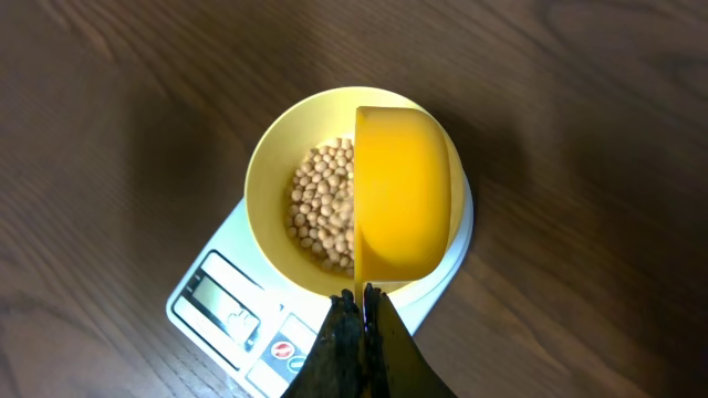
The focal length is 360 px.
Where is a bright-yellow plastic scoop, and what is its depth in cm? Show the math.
Position in the image: (402, 164)
Edge pixels: (402, 108), (402, 280)
Size in the image = 280 − 108 = 172 px
Real size ≈ 5.4 cm
Distance from the camera = focal length × real size ÷ size in the image = 360 × 5.4 ÷ 172 = 11.3 cm
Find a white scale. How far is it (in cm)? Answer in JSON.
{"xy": [245, 313], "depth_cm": 24.9}
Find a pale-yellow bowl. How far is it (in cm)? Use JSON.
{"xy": [318, 121], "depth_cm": 22.2}
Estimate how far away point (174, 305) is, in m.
0.258
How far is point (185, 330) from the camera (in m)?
0.255
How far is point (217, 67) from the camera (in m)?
0.317
